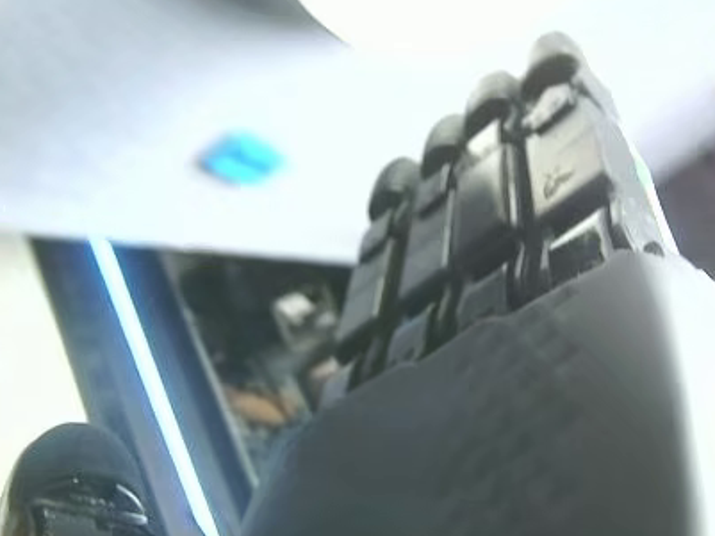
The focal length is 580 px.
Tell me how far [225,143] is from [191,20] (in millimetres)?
82

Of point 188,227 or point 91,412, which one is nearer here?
point 188,227

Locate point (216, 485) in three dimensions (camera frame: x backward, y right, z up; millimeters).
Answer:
(-551, -129, -201)

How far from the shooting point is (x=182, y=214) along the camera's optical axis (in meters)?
0.349

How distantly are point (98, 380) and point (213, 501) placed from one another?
0.487 feet

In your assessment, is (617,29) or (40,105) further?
(617,29)

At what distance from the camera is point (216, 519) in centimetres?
53.5

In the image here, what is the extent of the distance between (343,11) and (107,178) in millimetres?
143

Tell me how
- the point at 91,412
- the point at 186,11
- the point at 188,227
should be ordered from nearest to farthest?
the point at 186,11 < the point at 188,227 < the point at 91,412

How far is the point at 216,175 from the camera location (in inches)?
12.99

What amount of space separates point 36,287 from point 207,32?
1.246 ft

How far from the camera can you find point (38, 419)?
0.485 metres

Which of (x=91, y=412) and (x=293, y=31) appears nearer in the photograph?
(x=293, y=31)

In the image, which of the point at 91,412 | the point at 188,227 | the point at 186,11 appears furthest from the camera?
the point at 91,412

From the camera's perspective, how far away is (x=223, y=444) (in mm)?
584

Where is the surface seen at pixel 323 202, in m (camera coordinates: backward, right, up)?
(-0.418, -0.024, 0.047)

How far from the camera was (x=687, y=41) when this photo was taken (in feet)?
1.528

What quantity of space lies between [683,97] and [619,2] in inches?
11.23

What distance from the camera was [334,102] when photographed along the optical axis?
1.057ft

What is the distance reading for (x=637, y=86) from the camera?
0.501 metres

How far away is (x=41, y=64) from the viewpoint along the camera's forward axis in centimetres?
22.2

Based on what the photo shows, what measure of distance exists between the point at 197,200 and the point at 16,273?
0.923 ft

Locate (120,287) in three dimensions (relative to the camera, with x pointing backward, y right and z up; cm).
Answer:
(-59.6, -23.3, -1.9)
